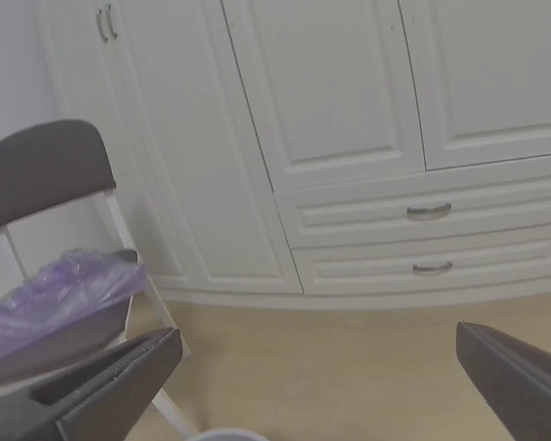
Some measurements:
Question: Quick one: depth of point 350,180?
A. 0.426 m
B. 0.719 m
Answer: B

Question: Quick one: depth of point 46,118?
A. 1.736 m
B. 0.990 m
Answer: B

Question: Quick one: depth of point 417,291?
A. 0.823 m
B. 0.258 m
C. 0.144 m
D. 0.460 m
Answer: A

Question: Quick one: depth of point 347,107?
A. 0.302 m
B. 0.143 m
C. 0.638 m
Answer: C

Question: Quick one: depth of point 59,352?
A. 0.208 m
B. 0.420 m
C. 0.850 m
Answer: B

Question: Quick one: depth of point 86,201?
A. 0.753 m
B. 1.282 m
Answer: B

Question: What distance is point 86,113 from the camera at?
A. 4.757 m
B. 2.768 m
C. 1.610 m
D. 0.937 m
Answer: D

